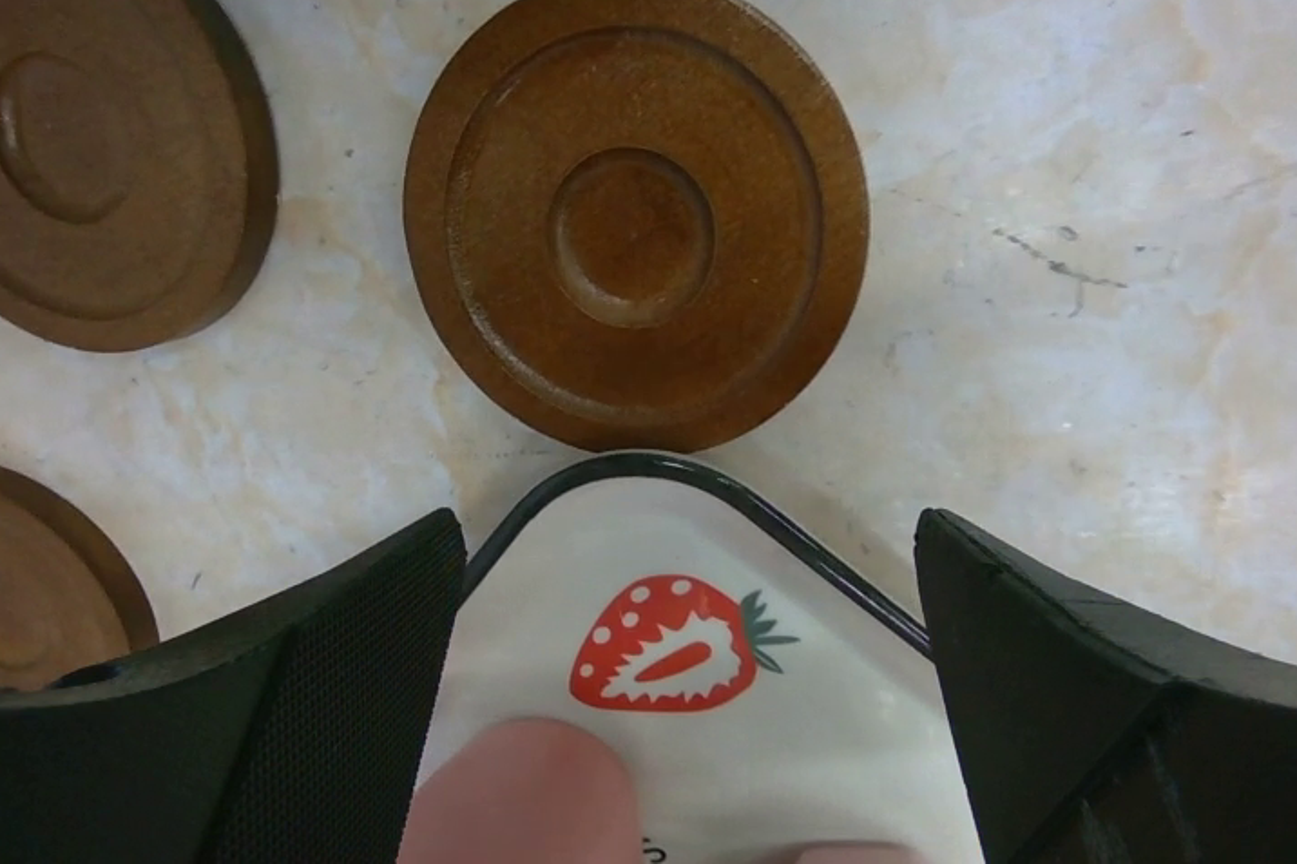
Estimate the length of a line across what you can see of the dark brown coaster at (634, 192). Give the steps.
Actual size ≈ 10.7 cm
Edge pixels: (406, 222), (866, 222)
Size in the image = 866 - 406 = 460 px
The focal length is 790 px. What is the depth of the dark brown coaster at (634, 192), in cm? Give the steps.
Distance = focal length × actual size / size in the image = 790 × 10.7 / 460 = 18.4 cm
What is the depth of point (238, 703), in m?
0.074
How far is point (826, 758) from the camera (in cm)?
23.5
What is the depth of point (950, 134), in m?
0.172
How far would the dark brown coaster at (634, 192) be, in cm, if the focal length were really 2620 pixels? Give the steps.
Distance = focal length × actual size / size in the image = 2620 × 10.7 / 460 = 60.9 cm
